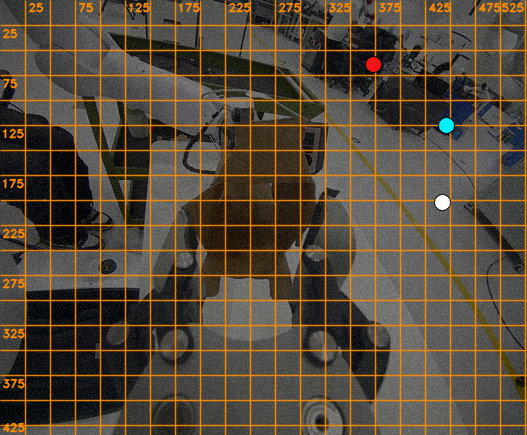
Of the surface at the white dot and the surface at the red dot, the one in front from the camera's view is the surface at the white dot.
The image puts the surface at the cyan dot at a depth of 3.77 m.
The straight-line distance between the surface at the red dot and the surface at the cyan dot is 1.99 m.
